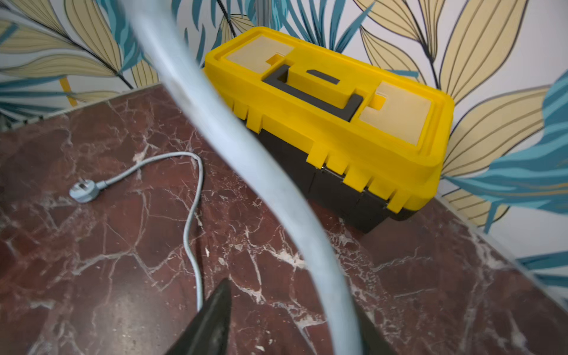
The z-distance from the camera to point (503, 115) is 299 mm.
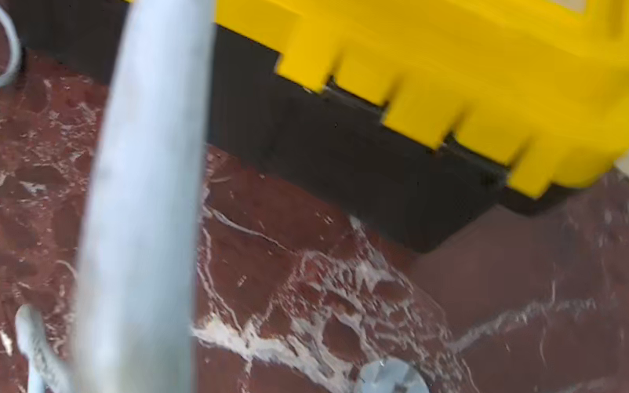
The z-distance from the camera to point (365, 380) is 330 mm.
